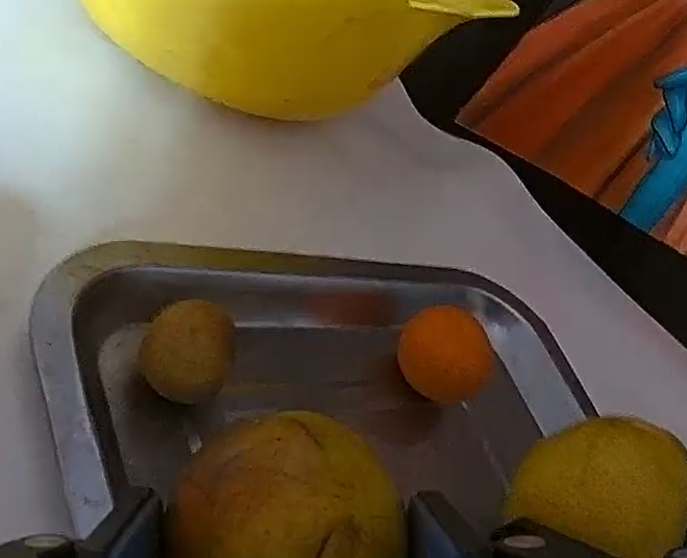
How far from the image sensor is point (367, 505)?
0.457 feet

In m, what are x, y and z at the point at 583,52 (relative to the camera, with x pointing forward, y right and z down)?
(0.701, 0.233, -0.219)

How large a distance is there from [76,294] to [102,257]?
18 millimetres

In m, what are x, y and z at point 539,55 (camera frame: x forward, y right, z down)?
(0.700, 0.188, -0.212)

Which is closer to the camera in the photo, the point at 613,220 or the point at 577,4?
the point at 577,4

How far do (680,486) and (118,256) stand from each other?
0.555 ft

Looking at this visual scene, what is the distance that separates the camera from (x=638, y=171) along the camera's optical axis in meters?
0.816

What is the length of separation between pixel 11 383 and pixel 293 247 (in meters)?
0.132

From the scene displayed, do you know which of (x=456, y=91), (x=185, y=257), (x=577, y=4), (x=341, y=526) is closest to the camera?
(x=341, y=526)

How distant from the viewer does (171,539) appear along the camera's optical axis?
14.1cm

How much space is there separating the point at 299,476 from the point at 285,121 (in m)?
0.240

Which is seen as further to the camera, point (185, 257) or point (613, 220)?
point (613, 220)

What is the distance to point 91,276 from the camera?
0.675ft

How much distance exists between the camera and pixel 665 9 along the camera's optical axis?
67.6 cm

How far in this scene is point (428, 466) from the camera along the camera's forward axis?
240mm

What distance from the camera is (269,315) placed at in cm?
24.8

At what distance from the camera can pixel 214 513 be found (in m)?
0.136

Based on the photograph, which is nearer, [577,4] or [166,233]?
[166,233]

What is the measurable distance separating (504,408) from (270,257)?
4.11 inches

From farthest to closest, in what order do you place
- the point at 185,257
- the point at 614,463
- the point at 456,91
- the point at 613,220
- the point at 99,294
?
the point at 613,220 → the point at 456,91 → the point at 185,257 → the point at 99,294 → the point at 614,463

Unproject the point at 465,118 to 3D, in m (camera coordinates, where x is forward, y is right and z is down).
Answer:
(0.741, 0.120, -0.157)

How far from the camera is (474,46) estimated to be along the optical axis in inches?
26.94

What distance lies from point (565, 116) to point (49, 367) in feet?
2.211
